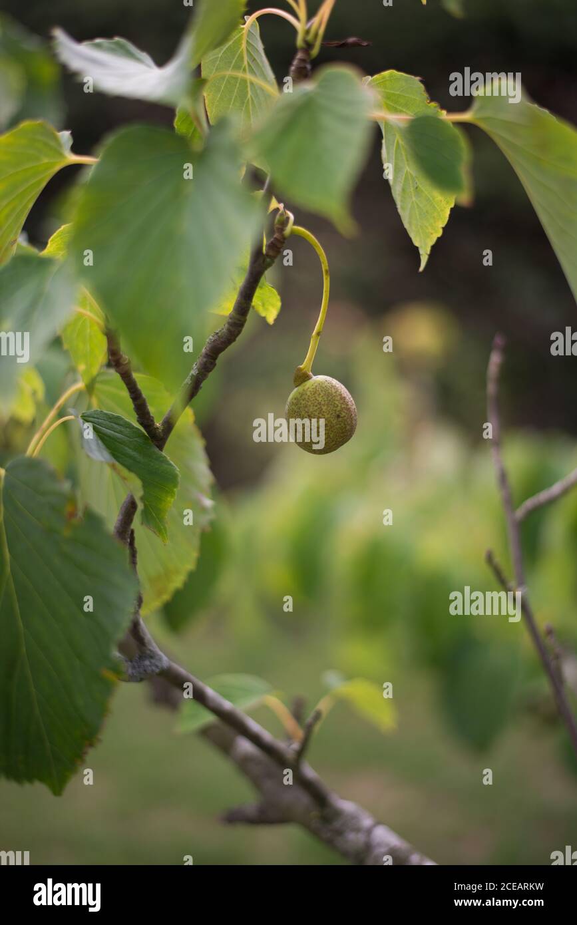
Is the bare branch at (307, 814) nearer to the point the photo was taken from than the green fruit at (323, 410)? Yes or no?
No.

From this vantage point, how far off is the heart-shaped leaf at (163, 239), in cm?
Roughly 40.4 cm.

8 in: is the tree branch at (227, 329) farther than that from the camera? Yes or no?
Yes.

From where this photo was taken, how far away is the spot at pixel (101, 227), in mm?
Approximately 407 mm.

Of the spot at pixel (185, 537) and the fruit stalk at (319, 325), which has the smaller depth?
Should be the fruit stalk at (319, 325).

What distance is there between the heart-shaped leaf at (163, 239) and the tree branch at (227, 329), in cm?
About 8.3 cm, straight-line.

